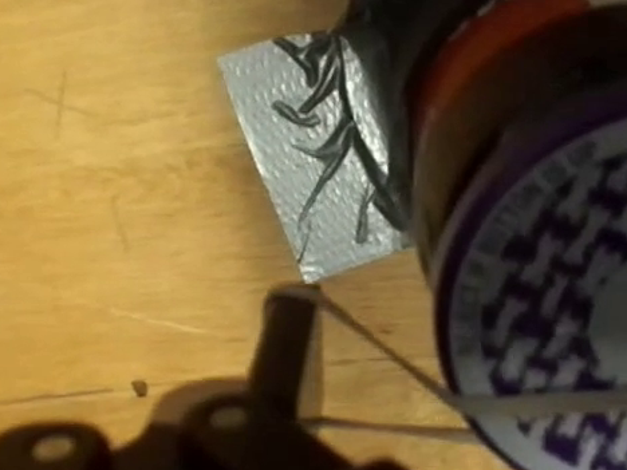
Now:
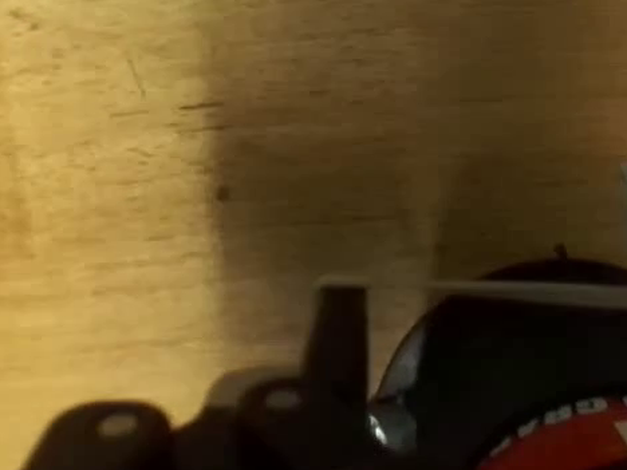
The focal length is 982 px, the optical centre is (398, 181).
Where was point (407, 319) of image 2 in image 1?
out of view
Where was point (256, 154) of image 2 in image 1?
out of view
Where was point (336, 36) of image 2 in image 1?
out of view
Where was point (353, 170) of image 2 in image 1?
out of view
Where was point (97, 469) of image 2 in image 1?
on the gripper
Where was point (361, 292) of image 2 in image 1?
on the gripper
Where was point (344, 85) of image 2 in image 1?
out of view
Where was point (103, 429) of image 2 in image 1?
on the gripper
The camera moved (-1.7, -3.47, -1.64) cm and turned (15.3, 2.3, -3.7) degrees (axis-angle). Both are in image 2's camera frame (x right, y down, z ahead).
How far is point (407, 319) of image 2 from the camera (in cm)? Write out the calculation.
Match in image 1: out of view, so can't triangulate
Depth ≈ 26.7 cm
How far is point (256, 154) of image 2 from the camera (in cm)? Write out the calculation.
Match in image 1: out of view, so can't triangulate
Depth ≈ 25.9 cm
